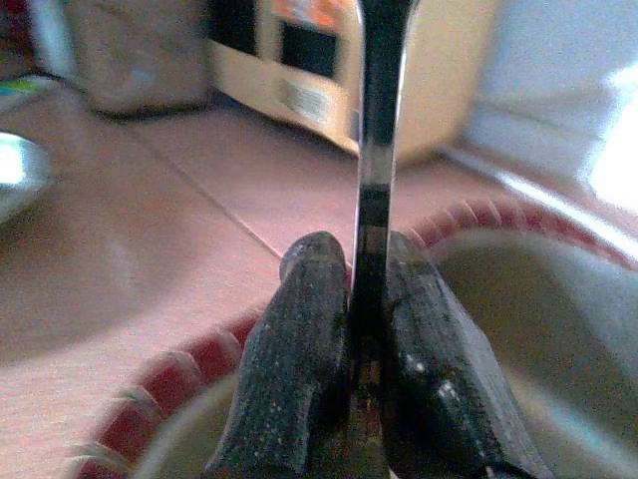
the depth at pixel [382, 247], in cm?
6.7 centimeters
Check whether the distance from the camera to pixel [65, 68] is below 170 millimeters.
nope
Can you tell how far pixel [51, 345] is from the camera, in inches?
6.0 inches
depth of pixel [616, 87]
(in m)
0.296 meters
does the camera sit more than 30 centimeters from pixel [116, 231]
nope
